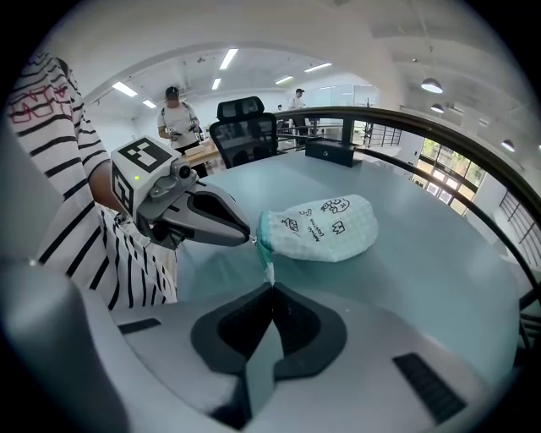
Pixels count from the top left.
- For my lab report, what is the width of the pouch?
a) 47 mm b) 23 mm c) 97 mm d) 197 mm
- c
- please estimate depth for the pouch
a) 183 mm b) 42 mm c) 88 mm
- a
